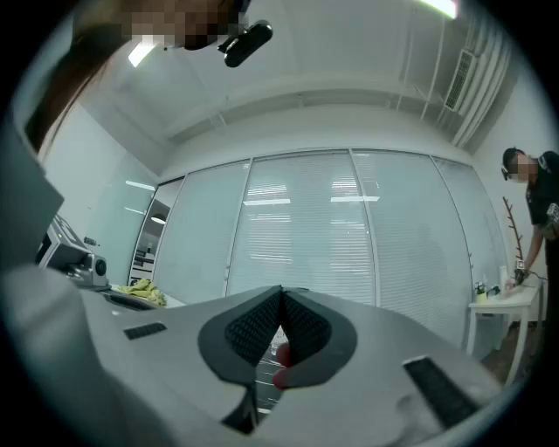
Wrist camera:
What is the direct line distance between the spot at (222, 128) and the spot at (293, 127)?
1: 7.1 feet
2: 2.8 feet
3: 4.5 feet
Answer: 3
Give me the range from the camera to the spot at (195, 174).
1: 5.3 feet
2: 2.8 feet
Answer: 1
Estimate the camera's range to the spot at (266, 255).
1: 2.1 feet
2: 3.2 feet
Answer: 2
Need to know how much deeper the spot at (176, 147) is than the spot at (394, 230).
1: 7.6 feet
2: 12.2 feet
3: 4.7 feet
Answer: 3
camera to the spot at (259, 249) distance pls
1: 1.1 feet
2: 5.8 feet
3: 3.3 feet
4: 1.9 feet
Answer: 3
Please tell me the depth of the spot at (222, 128) as seen from the camera.
1: 3.9 feet
2: 2.4 feet
3: 6.4 feet
Answer: 3
